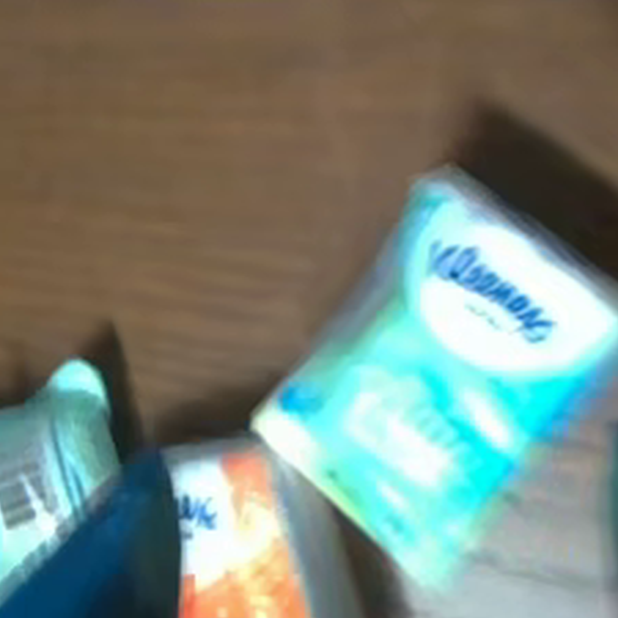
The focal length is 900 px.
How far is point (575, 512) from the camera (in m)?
0.206
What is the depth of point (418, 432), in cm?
18.5
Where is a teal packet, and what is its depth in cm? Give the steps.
Location: (482, 336)
Edge pixels: (336, 503), (548, 237)
Size in pixels = sqrt((548 - 336)**2 + (503 - 237)**2) = 340 px
Real size ~ 7.3 cm
Depth = focal length * real size / size in pixels = 900 * 7.3 / 340 = 19.3 cm
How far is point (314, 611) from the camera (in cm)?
20.2
